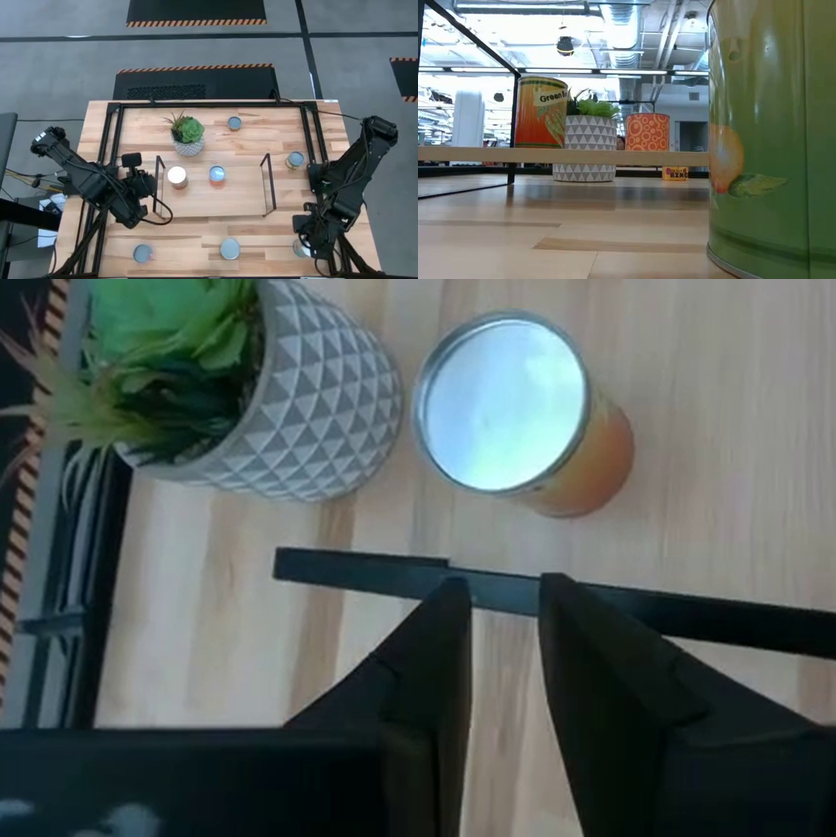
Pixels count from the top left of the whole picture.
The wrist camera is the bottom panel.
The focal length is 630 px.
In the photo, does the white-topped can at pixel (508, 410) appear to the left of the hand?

No.

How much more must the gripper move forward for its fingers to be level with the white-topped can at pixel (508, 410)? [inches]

5.1 inches.

